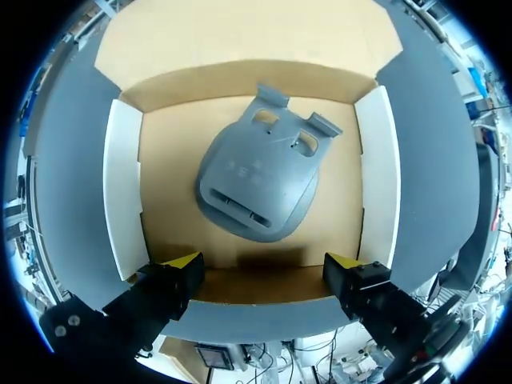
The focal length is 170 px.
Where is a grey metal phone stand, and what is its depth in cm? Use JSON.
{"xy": [256, 181], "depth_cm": 10.3}
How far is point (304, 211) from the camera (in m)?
0.121
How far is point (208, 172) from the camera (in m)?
0.101
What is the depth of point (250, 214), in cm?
10.7
